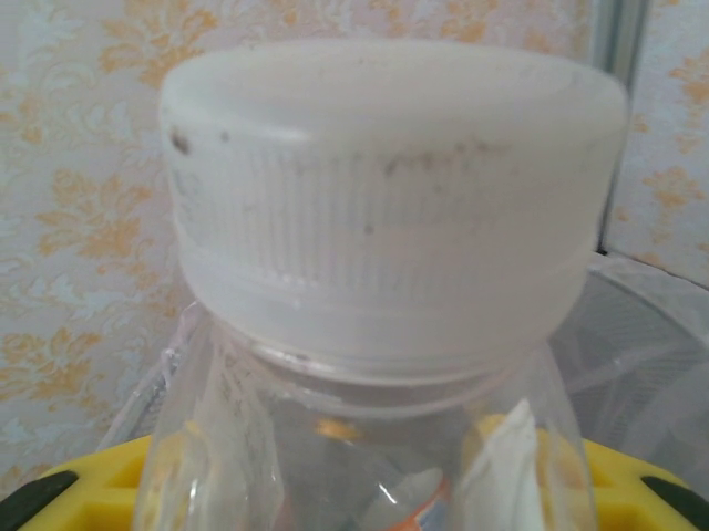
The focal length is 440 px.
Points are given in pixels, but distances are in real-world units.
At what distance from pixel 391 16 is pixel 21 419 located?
0.33m

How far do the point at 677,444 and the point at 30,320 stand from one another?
1.018 ft

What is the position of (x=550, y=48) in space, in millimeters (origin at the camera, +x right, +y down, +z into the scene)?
(181, -197, 389)

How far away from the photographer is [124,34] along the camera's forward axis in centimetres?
20.0

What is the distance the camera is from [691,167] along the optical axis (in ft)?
1.48

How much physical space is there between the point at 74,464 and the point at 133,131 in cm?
19.5

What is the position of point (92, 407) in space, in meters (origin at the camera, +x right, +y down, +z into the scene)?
(-0.161, 0.089, 0.272)

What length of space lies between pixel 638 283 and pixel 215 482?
0.634 feet

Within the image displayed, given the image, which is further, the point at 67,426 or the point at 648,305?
the point at 67,426

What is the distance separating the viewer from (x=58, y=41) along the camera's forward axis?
0.19 m

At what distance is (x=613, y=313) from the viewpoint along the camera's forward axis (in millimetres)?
200

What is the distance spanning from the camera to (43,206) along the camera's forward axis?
0.21m

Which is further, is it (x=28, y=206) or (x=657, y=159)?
(x=657, y=159)

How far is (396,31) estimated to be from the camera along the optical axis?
286 millimetres

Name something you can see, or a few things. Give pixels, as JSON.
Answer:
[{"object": "white cap", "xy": [388, 199]}]

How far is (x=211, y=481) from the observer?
0.203ft

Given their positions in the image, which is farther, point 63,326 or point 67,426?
point 67,426

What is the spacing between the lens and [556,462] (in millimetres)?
71
